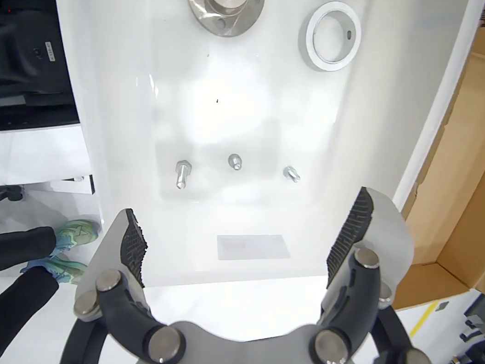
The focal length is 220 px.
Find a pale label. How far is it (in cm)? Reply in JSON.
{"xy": [250, 246], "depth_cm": 18.8}
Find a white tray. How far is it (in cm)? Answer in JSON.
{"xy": [243, 98], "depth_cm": 19.2}
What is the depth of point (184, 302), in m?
0.306
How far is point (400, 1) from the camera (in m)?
0.175
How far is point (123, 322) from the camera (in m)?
0.066
